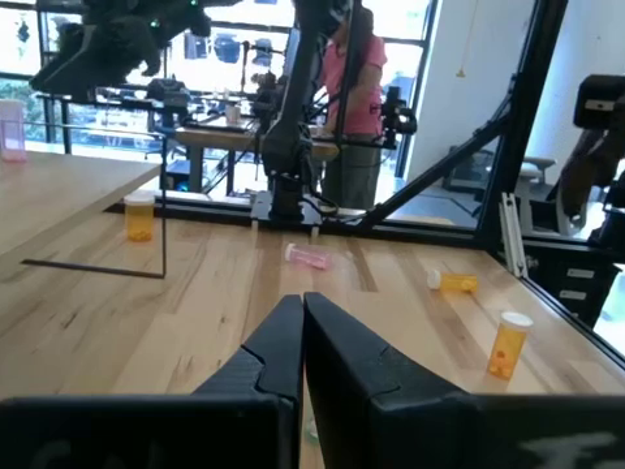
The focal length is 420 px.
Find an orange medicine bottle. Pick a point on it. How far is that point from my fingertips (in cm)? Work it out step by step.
Where the fingertips would meet: at (301, 312), depth ≈ 11.0 cm
Orange medicine bottle: at (513, 326), depth ≈ 38.3 cm
Ahead = object depth − fingertip depth = 38.3 − 11.0 = 27.3 cm
Right of the fingertips ≈ 22.0 cm
Down from the fingertips ≈ 6.1 cm
Straight-line distance = √(ahead² + right² + down²) = √(27.3² + 22.0² + 6.1²) = 35.6 cm
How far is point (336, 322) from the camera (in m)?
0.085
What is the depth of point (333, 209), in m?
0.797
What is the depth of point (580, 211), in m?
2.140
